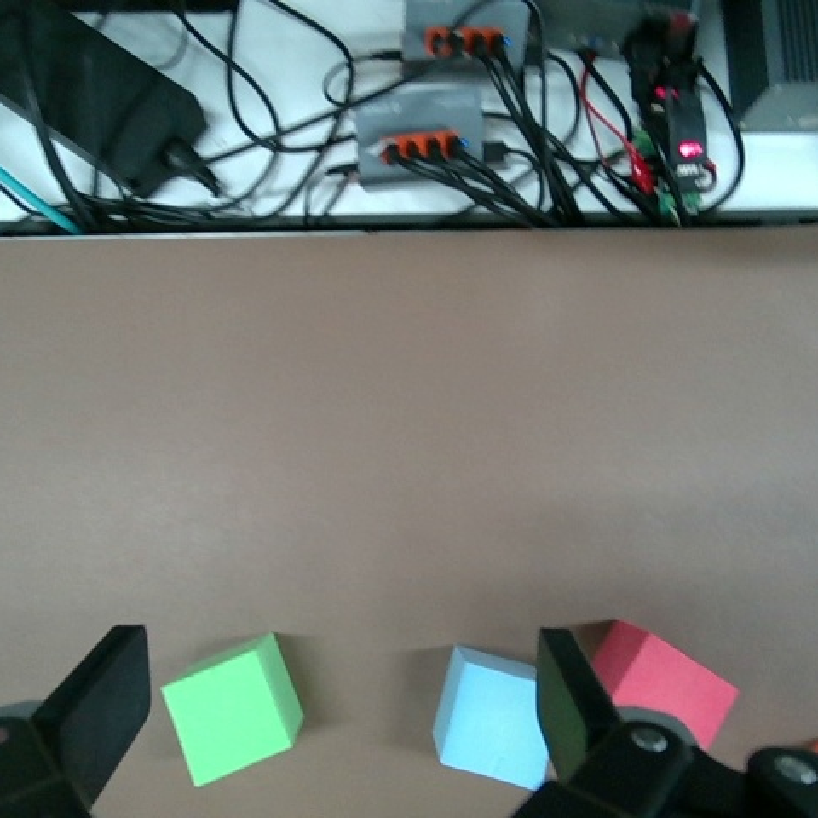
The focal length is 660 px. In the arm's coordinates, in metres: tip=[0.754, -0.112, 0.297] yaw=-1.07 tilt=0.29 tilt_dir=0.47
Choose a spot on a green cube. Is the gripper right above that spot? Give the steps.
Green cube: at (234, 709)
Where the gripper would land: (368, 591)
Offset right in the picture: about -0.078 m
Offset up in the picture: about -0.062 m
Picture right, in the arm's axes = (cos(yaw), sin(yaw)) = (cos(-1.07), sin(-1.07)) = (0.480, -0.877)
Picture up, in the arm's axes = (-sin(yaw), cos(yaw)) = (0.877, 0.480)
Move = offset right * picture right + offset up * picture up = -0.078 * (0.480, -0.877) + (-0.062) * (0.877, 0.480) = (-0.092, 0.039) m
Goal = tip + move = (0.754, -0.112) + (-0.092, 0.039) = (0.662, -0.073) m
Distance to move = sqrt((-0.092)^2 + 0.039^2) = 0.100 m
Lined up (within 0.02 m)? 0.100 >= 0.02, so no
